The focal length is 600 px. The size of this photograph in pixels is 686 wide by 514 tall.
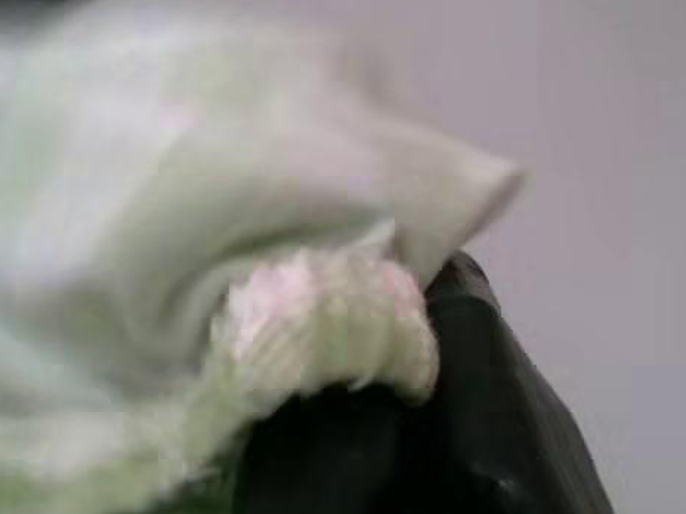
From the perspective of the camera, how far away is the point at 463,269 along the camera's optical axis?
68 mm

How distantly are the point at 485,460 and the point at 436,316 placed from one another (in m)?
0.015

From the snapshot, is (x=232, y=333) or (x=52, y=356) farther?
(x=52, y=356)

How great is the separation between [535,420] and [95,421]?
54 mm

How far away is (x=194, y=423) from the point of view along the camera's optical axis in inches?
2.47

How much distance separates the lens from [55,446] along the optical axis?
0.077 m

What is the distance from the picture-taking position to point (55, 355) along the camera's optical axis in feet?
0.272

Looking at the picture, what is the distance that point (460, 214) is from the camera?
0.228 feet

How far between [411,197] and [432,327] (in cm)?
1.5

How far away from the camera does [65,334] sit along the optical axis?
8.0 centimetres

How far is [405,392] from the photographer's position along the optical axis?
0.199 ft

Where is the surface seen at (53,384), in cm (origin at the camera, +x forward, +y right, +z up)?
(8.5, -4.1, -1.8)

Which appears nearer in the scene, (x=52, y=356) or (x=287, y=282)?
(x=287, y=282)

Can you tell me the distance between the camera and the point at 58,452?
0.249 feet

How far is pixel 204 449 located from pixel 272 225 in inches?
0.98

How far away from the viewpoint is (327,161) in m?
0.069

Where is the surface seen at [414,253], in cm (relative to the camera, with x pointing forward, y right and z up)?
(6.7, 0.8, 0.0)

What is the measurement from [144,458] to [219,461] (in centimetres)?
1.1

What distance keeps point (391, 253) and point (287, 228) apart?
12 mm

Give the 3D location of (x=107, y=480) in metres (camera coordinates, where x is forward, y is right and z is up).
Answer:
(0.071, -0.028, -0.026)
